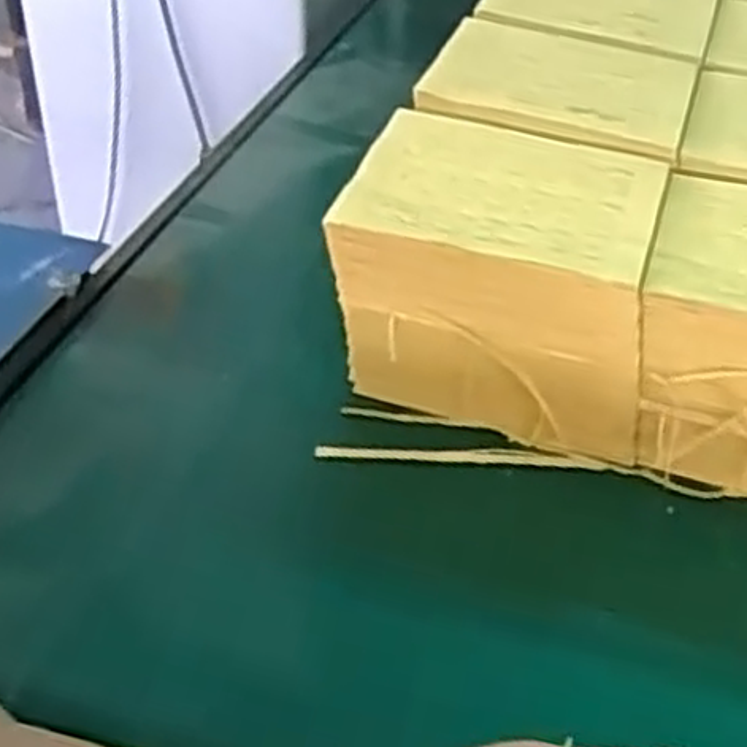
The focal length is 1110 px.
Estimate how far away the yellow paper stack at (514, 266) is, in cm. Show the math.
Edges: (325, 244), (639, 309)
Real size ≈ 17.9 cm
Size in the image = √((639 - 325)² + (309 - 244)²) = 321 px
Depth = focal length × real size / size in the image = 1110 × 17.9 / 321 = 61.9 cm
